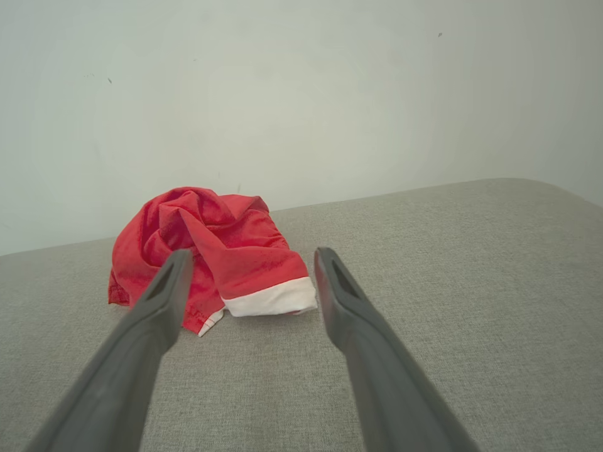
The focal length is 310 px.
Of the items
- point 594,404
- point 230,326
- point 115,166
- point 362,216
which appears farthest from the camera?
point 115,166

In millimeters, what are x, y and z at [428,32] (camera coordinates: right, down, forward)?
(200, -307, 532)

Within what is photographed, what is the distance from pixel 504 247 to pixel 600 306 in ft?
0.291

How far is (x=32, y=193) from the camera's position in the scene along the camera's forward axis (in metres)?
0.623

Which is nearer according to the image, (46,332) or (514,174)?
(46,332)

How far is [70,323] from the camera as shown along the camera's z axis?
0.275m

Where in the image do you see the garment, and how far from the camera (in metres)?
[214,251], 0.221 metres

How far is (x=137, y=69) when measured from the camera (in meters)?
0.536

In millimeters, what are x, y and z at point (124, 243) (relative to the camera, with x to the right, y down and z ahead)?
(-140, 13, 230)

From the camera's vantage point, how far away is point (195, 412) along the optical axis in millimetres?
189

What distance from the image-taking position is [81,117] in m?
0.564

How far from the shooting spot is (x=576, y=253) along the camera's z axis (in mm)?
290

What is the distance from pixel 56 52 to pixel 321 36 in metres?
0.471

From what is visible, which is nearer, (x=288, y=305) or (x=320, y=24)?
(x=288, y=305)

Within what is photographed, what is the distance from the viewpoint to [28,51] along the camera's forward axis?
0.514 meters

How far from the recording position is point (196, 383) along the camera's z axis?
20.7 centimetres

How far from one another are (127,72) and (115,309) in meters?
0.457

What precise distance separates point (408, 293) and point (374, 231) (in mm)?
111
